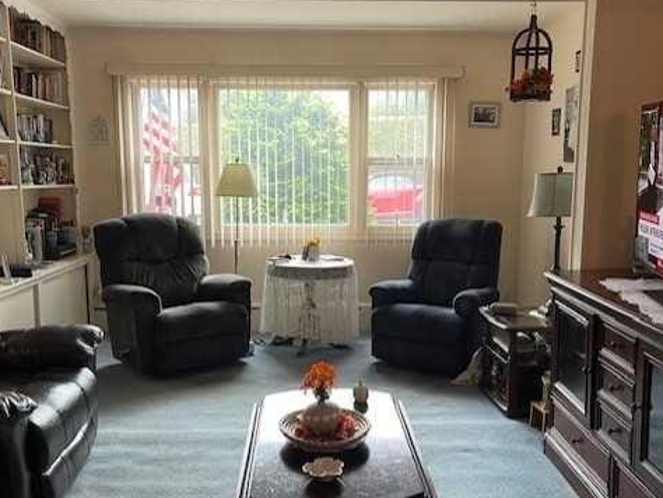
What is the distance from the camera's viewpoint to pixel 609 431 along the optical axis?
243 cm

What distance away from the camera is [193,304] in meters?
4.46

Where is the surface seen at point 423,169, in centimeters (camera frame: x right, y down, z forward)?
(78, -67, 537)

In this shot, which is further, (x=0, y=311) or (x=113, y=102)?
(x=113, y=102)

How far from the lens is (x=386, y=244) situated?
5.44m

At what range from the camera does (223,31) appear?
17.0 feet

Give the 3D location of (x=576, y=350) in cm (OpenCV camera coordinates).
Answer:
(107, 44, 274)

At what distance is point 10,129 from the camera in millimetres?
4208

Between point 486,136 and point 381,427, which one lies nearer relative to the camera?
point 381,427

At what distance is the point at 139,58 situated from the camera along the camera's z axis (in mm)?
5186

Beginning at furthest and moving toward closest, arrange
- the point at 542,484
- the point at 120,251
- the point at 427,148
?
1. the point at 427,148
2. the point at 120,251
3. the point at 542,484

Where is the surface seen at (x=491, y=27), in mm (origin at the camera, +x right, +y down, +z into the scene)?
(1275, -1764, 5063)

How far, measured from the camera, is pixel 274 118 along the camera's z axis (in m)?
5.27

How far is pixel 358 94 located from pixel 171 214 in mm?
1845

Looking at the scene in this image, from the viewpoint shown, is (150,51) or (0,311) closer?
(0,311)

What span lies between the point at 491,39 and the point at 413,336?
8.71 feet

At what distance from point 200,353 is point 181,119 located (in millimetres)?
2074

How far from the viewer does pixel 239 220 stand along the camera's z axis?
534 centimetres

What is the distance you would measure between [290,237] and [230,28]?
5.76 feet

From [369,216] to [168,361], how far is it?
7.11ft

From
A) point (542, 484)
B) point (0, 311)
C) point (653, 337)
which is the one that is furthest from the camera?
point (0, 311)

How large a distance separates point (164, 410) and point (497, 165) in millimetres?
3404

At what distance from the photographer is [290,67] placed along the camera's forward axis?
5193 millimetres
